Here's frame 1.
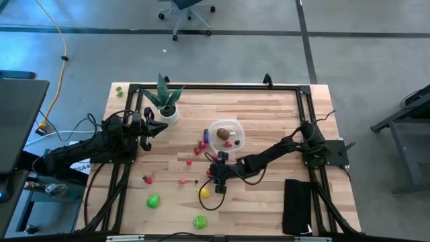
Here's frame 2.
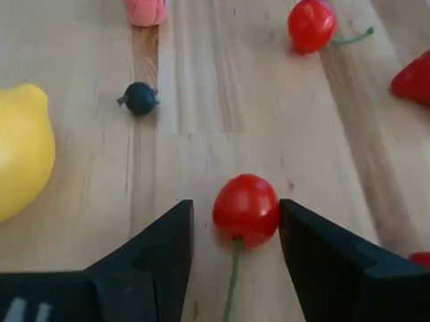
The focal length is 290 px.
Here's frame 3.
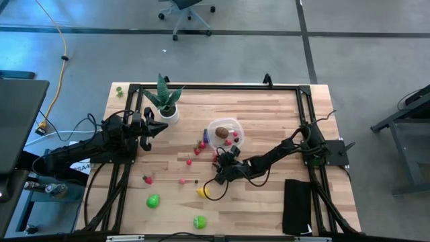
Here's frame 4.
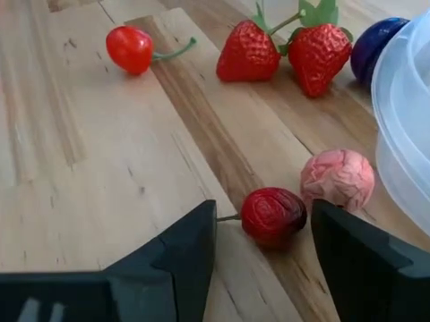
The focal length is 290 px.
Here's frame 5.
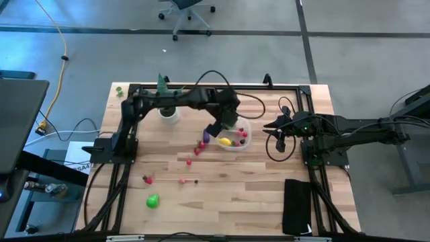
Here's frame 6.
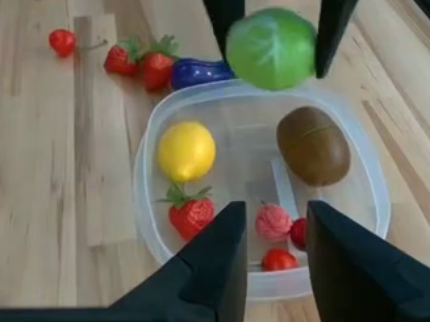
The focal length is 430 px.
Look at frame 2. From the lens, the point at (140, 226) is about 11.3 centimeters away.
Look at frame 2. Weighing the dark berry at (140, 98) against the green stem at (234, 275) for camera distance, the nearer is the green stem.
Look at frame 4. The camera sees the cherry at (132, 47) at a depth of 16.3 centimeters.
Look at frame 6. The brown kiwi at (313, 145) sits 31.8 centimeters from the camera.
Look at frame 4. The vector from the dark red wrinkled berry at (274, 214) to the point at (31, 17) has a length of 23.6 centimeters.
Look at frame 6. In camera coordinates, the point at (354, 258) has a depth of 7.2 centimeters.
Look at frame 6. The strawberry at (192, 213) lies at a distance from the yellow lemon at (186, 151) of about 4.7 centimeters.
